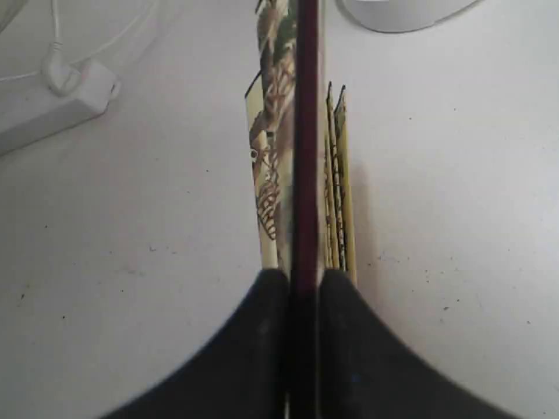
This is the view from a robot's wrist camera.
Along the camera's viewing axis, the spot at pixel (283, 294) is 10.8 cm out.
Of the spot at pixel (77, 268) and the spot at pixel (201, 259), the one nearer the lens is the spot at pixel (201, 259).
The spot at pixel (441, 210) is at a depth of 29.0 cm.
